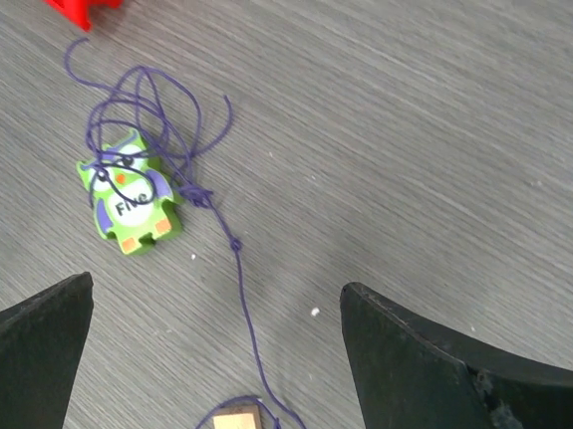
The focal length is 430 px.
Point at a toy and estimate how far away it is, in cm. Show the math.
Pixel: (140, 224)
Edges: (95, 216), (164, 176)
Size in the image = √((164 - 95)² + (216 - 176)²) = 80 px
Physical size ≈ 5.1 cm
Distance from the camera = focal length · physical size / size in the image = 430 · 5.1 / 80 = 27.4 cm
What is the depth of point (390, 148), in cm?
24.0
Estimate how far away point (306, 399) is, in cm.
24.8
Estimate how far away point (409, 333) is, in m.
0.10
